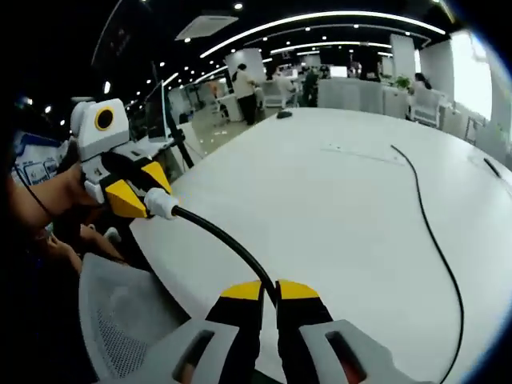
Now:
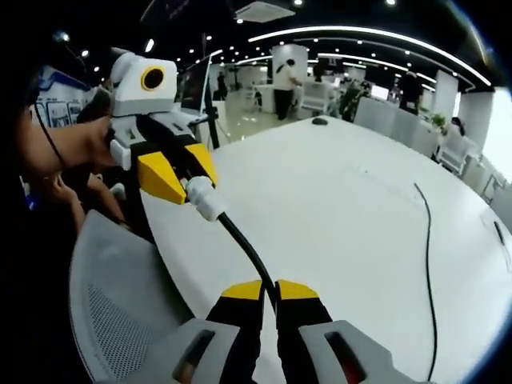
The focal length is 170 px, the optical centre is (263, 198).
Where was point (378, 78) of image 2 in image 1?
[334, 59]
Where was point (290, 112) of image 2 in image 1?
[257, 115]
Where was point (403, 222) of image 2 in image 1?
[388, 183]
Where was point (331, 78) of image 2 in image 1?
[289, 72]
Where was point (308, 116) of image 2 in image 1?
[273, 113]
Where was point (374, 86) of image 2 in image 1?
[332, 68]
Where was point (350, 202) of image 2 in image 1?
[329, 180]
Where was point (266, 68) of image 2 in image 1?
[224, 79]
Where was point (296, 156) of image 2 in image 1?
[267, 153]
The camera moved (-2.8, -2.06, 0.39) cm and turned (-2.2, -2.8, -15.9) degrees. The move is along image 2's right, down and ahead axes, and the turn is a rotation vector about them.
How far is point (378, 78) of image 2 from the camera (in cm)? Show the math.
In image 1: (334, 59)
Lens distortion: too large to triangulate
Depth ≈ 202.1 cm
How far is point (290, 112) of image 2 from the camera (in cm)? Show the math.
In image 1: (257, 115)
Lens distortion: too large to triangulate
Depth ≈ 339.6 cm
